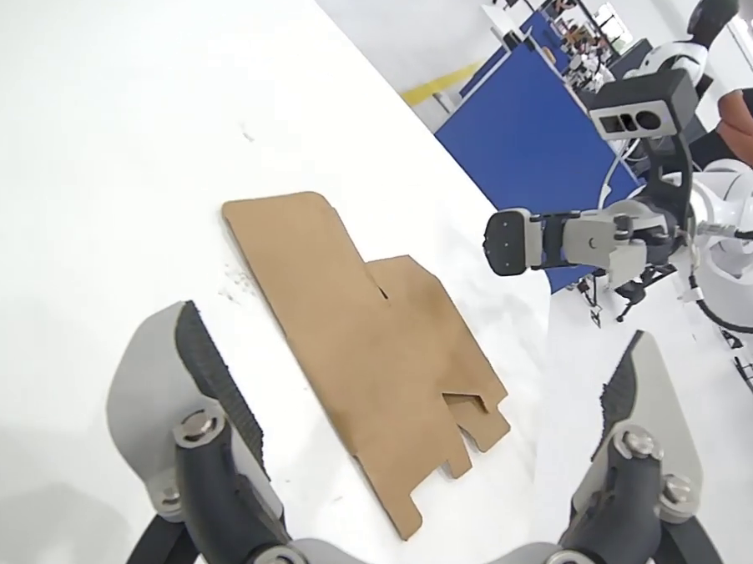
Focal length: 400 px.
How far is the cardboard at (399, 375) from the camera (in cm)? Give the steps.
Actual size ~ 23.9 cm
Opposite edges: (289, 195), (460, 476)
Apparent size = sqrt((460 - 289)**2 + (476 - 195)**2) = 329 px
Distance = focal length * actual size / apparent size = 400 * 23.9 / 329 = 29.1 cm
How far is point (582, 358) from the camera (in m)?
2.601
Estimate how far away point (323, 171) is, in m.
0.343
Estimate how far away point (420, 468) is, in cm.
26.0
